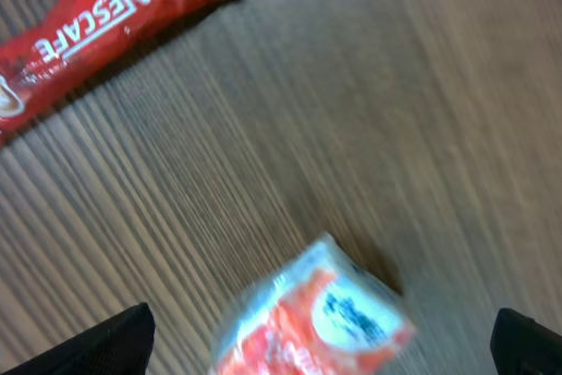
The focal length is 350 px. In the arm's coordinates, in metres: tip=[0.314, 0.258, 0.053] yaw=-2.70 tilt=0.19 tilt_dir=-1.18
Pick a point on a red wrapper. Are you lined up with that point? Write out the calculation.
Red wrapper: pixel (32, 70)
Going straight down, the gripper lands at: (321, 262)
Error right in the image ~ -0.109 m
Error up in the image ~ 0.071 m
Image right, in the arm's axes = (cos(yaw), sin(yaw)) = (cos(-2.70), sin(-2.70)) = (-0.904, -0.427)
Image up, in the arm's axes = (-sin(yaw), cos(yaw)) = (0.427, -0.904)
Move = error right * image right + error up * image up = -0.109 * (-0.904, -0.427) + 0.071 * (0.427, -0.904) = (0.129, -0.018) m
Target = tip + move = (0.314, 0.258) + (0.129, -0.018) = (0.443, 0.240) m
Distance to move = sqrt(0.129**2 + (-0.018)**2) = 0.130 m
Lined up (within 0.02 m)? 0.130 >= 0.02, so no
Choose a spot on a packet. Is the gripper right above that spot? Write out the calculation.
Packet: pixel (321, 327)
Going straight down, the gripper lands at: (321, 262)
Error right in the image ~ 0.001 m
Error up in the image ~ -0.025 m
Image right, in the arm's axes = (cos(yaw), sin(yaw)) = (cos(-2.70), sin(-2.70)) = (-0.904, -0.427)
Image up, in the arm's axes = (-sin(yaw), cos(yaw)) = (0.427, -0.904)
Move = error right * image right + error up * image up = 0.001 * (-0.904, -0.427) + (-0.025) * (0.427, -0.904) = (-0.012, 0.022) m
Target = tip + move = (0.314, 0.258) + (-0.012, 0.022) = (0.302, 0.280) m
Distance to move = sqrt((-0.012)**2 + 0.022**2) = 0.025 m
Lined up (within 0.02 m)? 0.025 >= 0.02, so no
